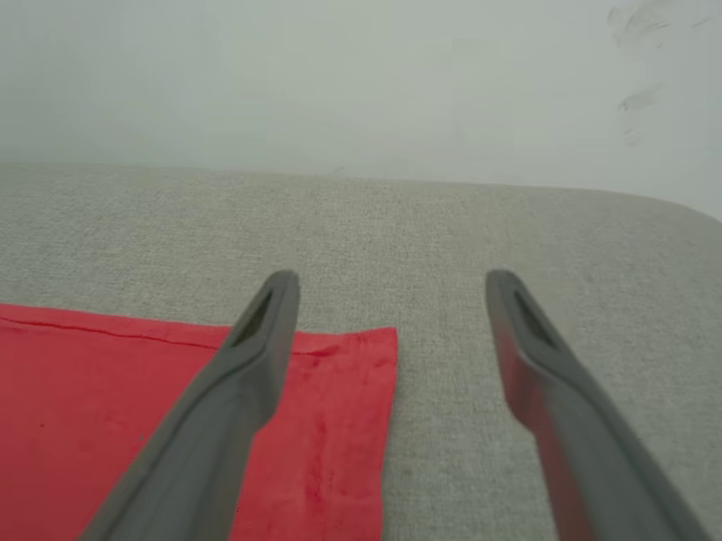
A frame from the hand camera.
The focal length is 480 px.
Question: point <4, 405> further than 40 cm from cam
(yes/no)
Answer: No

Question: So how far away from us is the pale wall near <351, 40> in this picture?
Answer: 49.9 cm

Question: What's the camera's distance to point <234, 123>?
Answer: 56.0 cm

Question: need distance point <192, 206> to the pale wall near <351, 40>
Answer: 27.9 cm

